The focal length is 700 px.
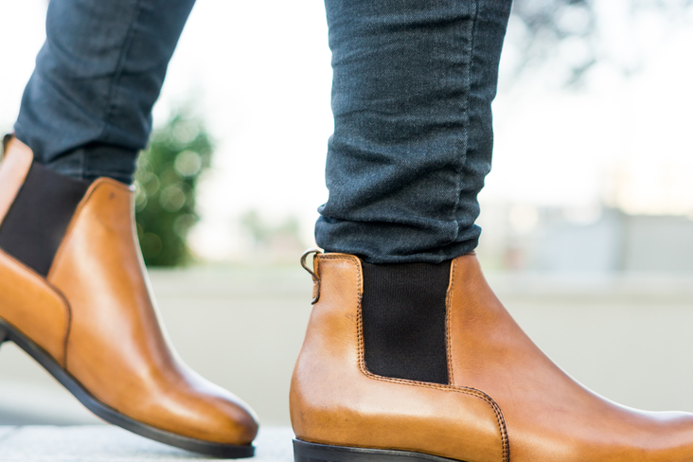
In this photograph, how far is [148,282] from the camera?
0.95m

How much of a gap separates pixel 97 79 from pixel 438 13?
17.9 inches

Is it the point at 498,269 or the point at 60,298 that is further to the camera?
the point at 498,269

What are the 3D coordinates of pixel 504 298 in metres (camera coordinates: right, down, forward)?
(0.80, 0.34, 3.61)

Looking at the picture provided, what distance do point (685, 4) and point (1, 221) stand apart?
534 cm

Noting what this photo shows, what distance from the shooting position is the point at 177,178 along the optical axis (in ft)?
19.6

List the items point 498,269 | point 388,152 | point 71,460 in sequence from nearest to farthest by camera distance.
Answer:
point 388,152 → point 71,460 → point 498,269

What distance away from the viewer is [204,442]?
864 millimetres

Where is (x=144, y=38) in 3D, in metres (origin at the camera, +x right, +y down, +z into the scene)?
(-0.26, -0.25, 0.90)

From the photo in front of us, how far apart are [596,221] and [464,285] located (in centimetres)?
540

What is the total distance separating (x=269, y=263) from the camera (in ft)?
22.3

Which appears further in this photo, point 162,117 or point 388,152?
point 162,117

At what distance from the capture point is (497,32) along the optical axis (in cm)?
71

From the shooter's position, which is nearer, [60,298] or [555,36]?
[60,298]

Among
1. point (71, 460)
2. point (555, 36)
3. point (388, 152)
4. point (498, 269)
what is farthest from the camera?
point (498, 269)

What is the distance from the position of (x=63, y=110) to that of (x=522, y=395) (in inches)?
26.0

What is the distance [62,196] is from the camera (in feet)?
2.98

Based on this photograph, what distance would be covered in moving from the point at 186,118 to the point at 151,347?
5545mm

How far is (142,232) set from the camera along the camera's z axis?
19.1 ft

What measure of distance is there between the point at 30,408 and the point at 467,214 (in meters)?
4.49

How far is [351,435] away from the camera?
715mm

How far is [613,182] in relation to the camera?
5.69 m

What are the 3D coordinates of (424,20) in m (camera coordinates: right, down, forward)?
(0.08, -0.20, 0.68)
